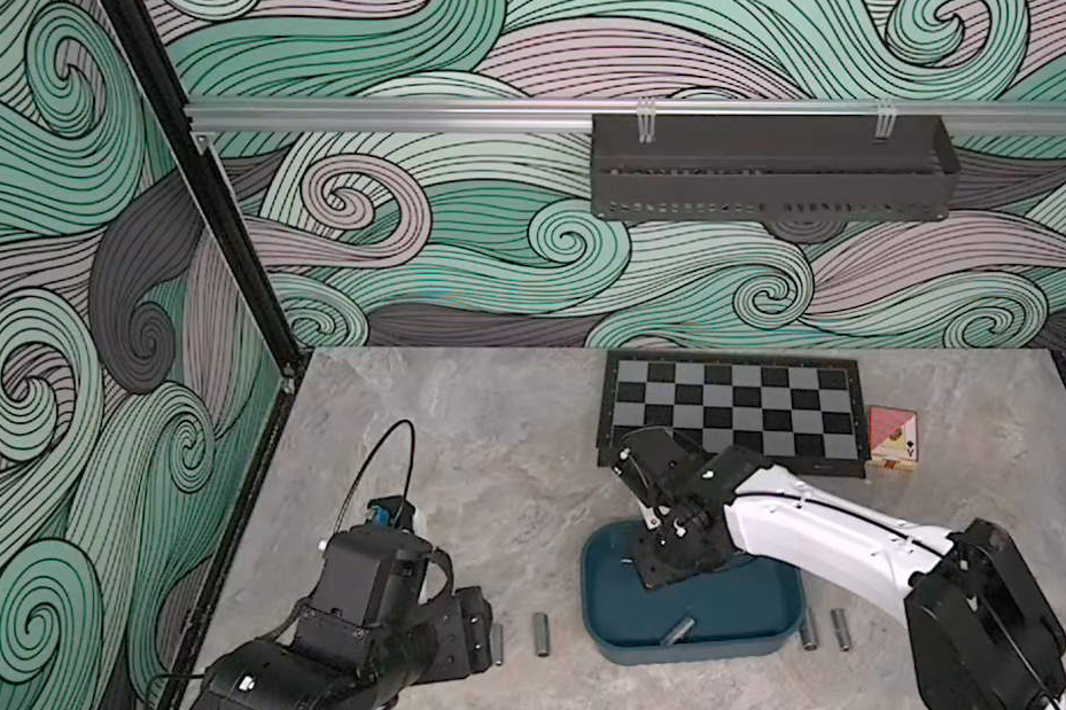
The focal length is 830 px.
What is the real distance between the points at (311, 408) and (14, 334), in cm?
44.7
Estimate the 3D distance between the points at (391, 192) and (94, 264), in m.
0.35
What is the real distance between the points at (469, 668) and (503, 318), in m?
0.69
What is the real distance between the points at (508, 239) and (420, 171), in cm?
14.1
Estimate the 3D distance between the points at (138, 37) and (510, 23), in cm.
39.2
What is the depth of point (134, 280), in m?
0.92
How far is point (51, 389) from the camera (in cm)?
78.4
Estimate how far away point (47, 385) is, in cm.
77.9
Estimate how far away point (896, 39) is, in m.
0.92
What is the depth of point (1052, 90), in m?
0.96
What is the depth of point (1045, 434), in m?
1.15
